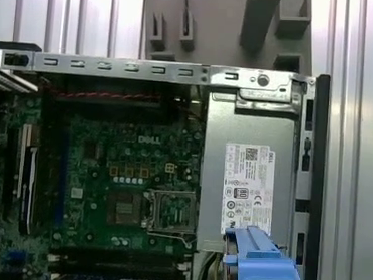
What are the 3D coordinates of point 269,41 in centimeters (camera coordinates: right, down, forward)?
(10.5, -12.3, 50.7)

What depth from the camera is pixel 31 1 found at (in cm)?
54.4

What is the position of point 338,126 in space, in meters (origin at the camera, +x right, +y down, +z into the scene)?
(0.194, -0.017, 0.493)

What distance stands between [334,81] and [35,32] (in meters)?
0.383

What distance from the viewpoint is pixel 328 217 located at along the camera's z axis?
0.479m

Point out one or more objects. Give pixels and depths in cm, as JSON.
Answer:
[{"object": "power supply", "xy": [248, 187], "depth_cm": 33.4}]

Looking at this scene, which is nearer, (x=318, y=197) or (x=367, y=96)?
(x=318, y=197)

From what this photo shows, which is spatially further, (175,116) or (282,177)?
(175,116)

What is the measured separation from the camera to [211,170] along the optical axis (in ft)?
1.112

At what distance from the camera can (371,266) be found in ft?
1.526

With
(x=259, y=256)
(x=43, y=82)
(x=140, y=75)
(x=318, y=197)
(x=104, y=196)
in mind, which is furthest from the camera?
(x=104, y=196)

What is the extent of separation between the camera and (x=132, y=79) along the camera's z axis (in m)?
0.341

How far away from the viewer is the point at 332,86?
1.658ft

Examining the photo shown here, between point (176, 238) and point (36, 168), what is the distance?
0.168 m

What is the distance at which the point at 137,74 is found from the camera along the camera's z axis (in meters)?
0.339

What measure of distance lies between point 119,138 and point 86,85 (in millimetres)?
145

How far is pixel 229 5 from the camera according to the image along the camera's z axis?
0.517m

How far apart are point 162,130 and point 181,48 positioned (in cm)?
10.7
